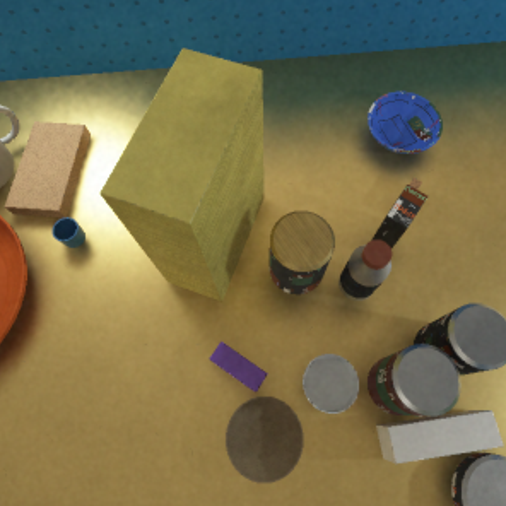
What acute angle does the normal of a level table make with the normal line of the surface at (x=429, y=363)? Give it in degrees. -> 0
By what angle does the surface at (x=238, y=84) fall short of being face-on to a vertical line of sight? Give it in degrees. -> 0
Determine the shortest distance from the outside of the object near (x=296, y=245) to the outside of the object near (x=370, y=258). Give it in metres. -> 0.021
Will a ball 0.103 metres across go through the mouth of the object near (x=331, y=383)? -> Nope
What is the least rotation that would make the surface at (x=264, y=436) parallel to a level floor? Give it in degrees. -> 0
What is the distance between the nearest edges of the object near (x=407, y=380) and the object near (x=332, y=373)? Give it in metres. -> 0.013
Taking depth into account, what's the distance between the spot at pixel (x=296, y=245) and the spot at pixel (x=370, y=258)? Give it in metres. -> 0.081
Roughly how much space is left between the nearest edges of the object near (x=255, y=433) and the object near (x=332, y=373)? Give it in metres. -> 0.021
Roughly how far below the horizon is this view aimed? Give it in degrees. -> 70
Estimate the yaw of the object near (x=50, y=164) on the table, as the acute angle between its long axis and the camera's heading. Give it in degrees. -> 10
